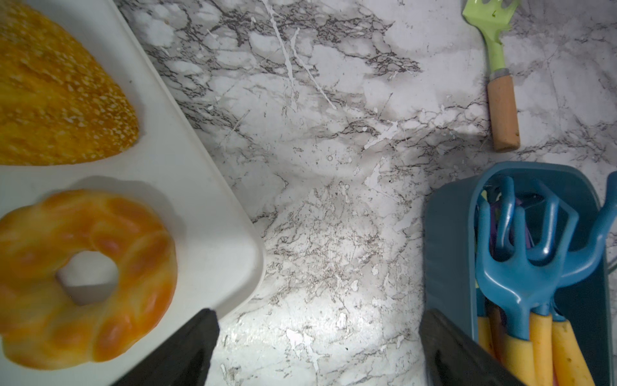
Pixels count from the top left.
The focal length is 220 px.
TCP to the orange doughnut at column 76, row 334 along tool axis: 1.8 cm
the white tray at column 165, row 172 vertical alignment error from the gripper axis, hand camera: 2.9 cm up
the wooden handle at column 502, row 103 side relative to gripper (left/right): right
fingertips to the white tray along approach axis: 9.4 cm
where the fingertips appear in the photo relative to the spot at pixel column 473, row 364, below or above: above
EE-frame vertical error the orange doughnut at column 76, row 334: 3.9 cm down
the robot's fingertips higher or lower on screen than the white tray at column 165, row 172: lower
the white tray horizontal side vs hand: left
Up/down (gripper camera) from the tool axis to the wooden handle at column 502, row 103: up
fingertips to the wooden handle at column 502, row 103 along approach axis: 19.3 cm
